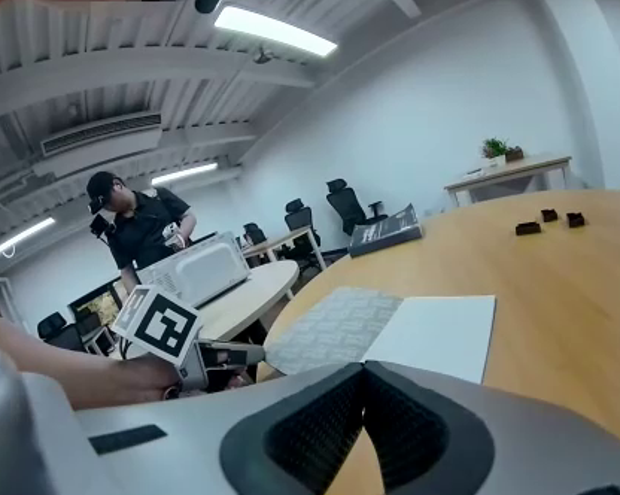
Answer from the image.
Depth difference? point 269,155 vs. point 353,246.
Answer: ~140.4 in
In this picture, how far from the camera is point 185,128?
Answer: ~134.0 in
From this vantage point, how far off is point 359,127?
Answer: ~113.3 in
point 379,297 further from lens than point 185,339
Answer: yes
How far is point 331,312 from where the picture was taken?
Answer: ~15.7 in
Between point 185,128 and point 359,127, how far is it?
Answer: ~109.9 in
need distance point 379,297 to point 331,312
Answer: ~3.6 in
